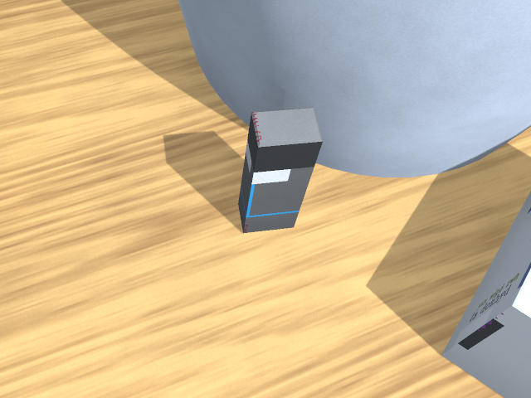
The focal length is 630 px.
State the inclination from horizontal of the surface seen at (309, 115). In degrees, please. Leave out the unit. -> 0
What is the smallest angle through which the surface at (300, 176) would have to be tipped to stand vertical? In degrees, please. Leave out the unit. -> 0
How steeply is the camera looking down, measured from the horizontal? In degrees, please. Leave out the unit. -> 61
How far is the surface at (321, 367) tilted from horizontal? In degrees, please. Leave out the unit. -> 0
